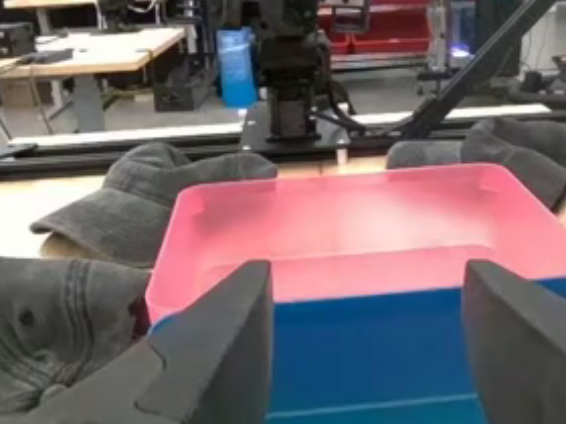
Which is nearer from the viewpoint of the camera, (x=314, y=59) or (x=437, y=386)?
(x=437, y=386)

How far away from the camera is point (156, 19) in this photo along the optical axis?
3.28m

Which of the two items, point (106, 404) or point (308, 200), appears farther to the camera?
point (308, 200)

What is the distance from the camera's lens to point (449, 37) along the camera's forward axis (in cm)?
344.1

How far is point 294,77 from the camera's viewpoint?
0.74 m

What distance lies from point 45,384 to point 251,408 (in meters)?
0.35

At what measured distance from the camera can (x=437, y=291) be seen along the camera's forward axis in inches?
13.15

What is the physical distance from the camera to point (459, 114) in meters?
0.84

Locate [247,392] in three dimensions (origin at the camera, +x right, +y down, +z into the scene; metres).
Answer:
(-0.004, 0.023, 0.084)

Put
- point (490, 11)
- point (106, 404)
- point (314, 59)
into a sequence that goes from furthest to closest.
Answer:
1. point (490, 11)
2. point (314, 59)
3. point (106, 404)

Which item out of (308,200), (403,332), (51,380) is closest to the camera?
(403,332)

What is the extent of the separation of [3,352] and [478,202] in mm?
342

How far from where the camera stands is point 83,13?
11.050ft

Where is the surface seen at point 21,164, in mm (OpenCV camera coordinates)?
(-325, -60, 827)

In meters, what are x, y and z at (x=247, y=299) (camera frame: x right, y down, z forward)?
(-0.005, 0.012, 0.088)

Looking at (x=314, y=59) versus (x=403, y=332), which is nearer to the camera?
(x=403, y=332)

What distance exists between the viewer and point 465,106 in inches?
37.24

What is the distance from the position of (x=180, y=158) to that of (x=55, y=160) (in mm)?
247

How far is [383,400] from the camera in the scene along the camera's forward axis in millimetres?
360

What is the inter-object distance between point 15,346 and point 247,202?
186 millimetres

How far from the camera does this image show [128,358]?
0.07 meters

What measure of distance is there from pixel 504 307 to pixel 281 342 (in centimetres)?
26.3

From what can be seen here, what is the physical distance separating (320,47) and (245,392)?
678 mm
